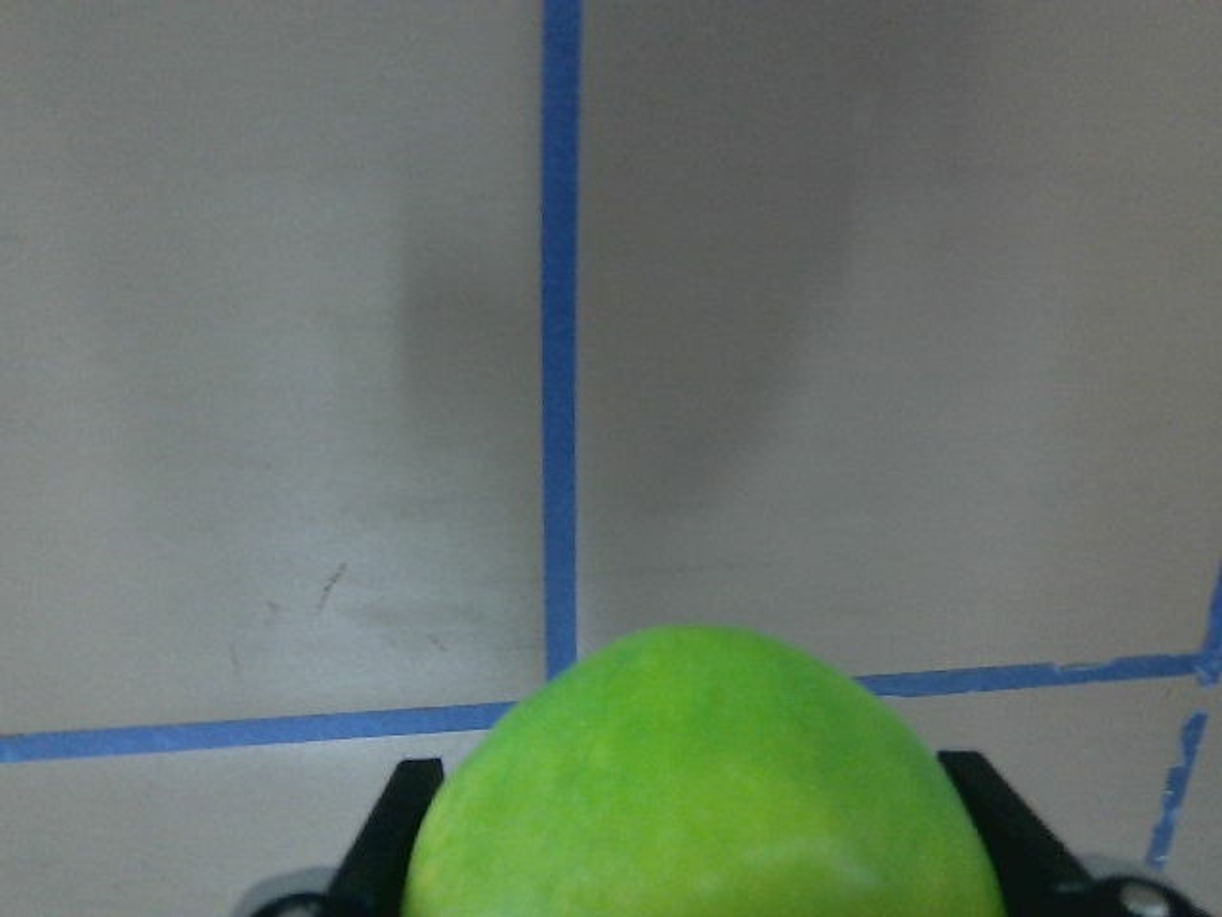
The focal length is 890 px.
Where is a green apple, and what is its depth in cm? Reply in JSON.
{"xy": [701, 772], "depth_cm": 13.9}
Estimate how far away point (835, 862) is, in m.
0.130
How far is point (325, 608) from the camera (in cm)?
27.0
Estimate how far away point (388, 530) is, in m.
0.265
